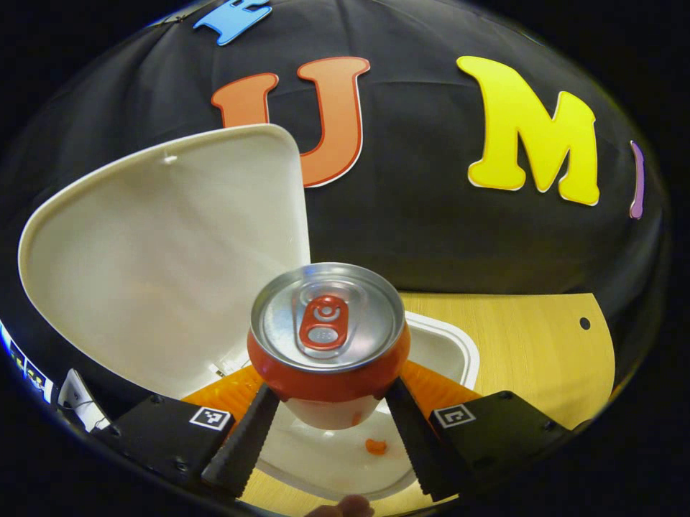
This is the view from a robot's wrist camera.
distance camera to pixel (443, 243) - 40.1 cm.
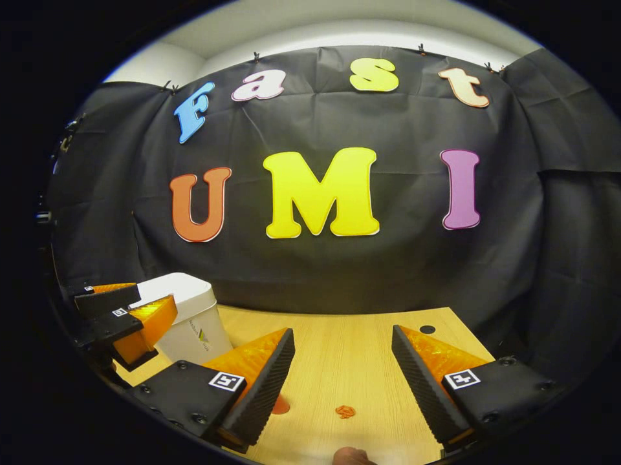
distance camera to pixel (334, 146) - 63.1 cm.
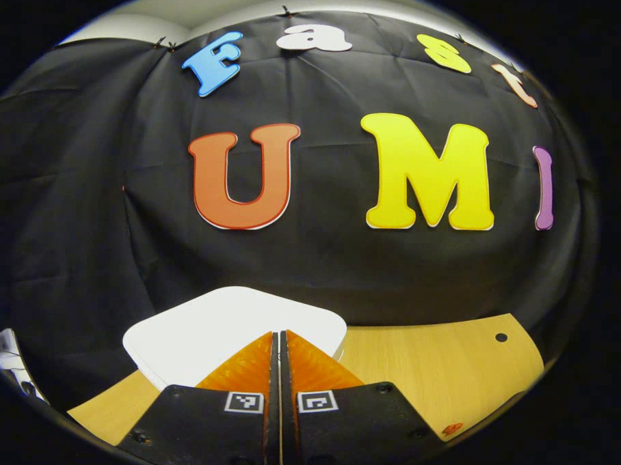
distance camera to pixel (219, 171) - 48.6 cm.
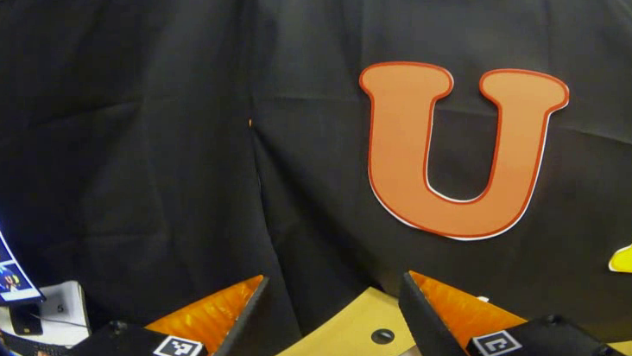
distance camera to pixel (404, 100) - 37.3 cm.
